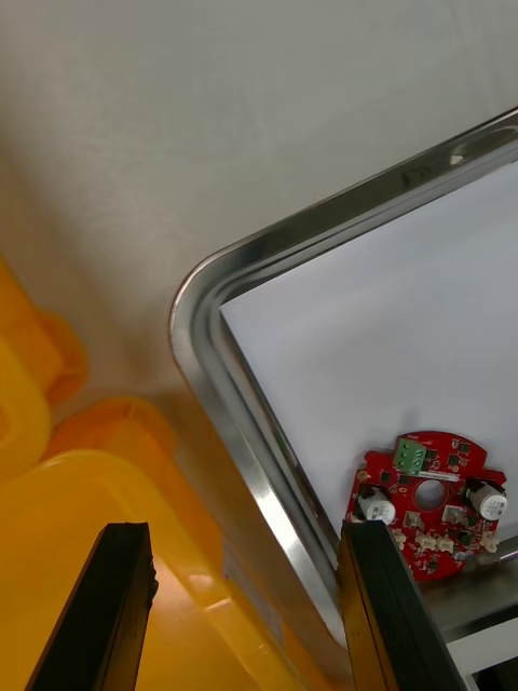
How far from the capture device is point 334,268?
0.684ft

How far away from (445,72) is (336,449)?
7.56 inches

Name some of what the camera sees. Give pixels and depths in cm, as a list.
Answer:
- round red circuit board [430,502]: 24.2 cm

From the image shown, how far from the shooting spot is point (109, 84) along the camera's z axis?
184mm

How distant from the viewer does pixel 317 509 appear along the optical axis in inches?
9.65

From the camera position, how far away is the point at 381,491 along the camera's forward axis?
234 mm

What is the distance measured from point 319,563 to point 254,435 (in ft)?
0.29

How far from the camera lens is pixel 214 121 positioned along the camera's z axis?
19.0 centimetres

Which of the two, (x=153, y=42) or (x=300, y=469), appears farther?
(x=300, y=469)

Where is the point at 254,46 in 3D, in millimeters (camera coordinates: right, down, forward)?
(2, -126, 183)

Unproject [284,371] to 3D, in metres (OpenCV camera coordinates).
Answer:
(0.019, 0.019, 0.222)

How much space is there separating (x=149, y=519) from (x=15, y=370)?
7.6 centimetres

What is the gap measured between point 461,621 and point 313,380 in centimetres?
16.5

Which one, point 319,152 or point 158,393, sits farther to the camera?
point 158,393

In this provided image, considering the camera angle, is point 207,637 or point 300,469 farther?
point 207,637

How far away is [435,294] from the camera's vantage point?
0.21m

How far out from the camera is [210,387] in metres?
0.19

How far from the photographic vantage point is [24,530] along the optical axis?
0.24 metres
